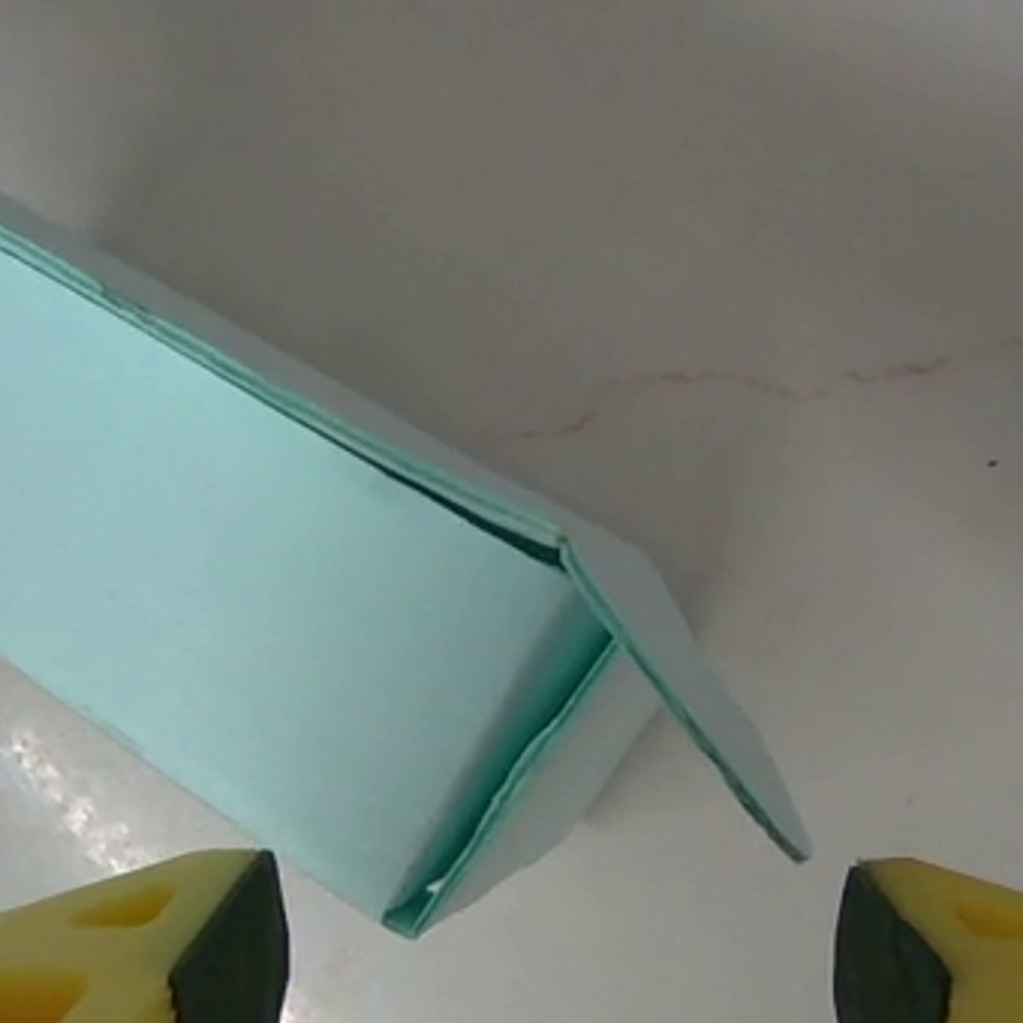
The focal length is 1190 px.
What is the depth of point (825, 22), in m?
0.225
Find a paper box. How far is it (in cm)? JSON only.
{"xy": [392, 660], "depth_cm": 11.9}
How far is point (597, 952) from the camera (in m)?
0.216
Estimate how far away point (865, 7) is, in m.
0.224
